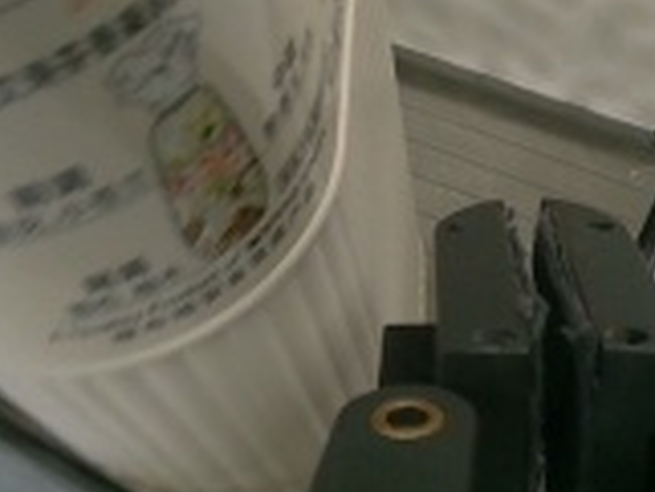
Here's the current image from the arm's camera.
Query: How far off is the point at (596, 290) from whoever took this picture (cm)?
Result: Looks like 8.6 cm.
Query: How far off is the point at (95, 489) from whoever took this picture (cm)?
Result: Looks like 20.6 cm.
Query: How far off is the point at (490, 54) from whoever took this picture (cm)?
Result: Looks like 24.3 cm.
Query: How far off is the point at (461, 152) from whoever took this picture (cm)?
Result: Looks like 24.0 cm.
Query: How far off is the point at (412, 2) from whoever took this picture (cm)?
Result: Looks like 24.3 cm.
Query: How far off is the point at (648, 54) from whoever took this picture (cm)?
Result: Looks like 21.1 cm.
